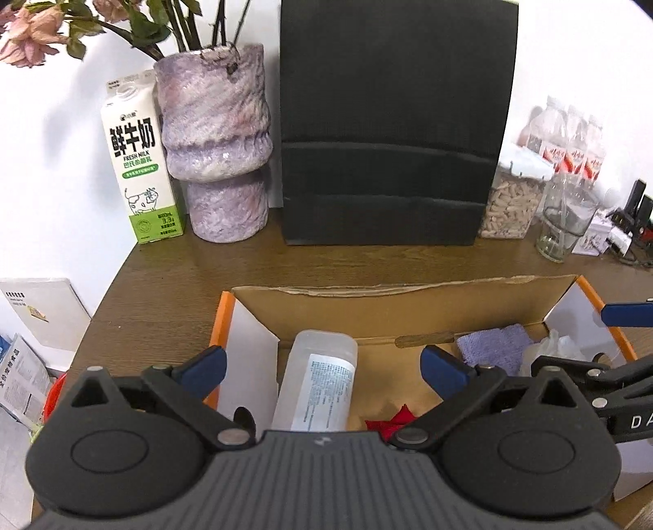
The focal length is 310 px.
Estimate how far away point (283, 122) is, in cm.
28.5
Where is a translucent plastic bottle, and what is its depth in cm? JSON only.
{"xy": [314, 402], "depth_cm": 15.6}
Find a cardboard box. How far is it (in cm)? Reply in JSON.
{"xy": [391, 321], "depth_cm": 24.7}
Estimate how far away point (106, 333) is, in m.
0.263
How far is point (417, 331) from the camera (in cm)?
25.9
